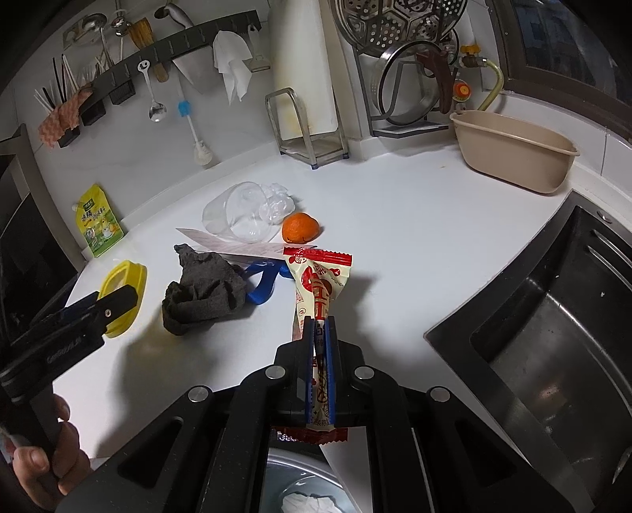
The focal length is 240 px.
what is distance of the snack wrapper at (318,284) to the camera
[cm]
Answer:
About 14.3 cm.
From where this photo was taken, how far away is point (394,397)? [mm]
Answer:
About 65 mm from the camera.
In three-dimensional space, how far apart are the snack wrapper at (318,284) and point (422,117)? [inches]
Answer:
Roughly 18.1 in in a straight line.
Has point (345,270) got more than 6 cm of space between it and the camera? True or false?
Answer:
True
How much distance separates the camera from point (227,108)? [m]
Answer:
Roughly 0.477 m.
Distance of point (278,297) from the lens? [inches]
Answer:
Roughly 8.4 in.
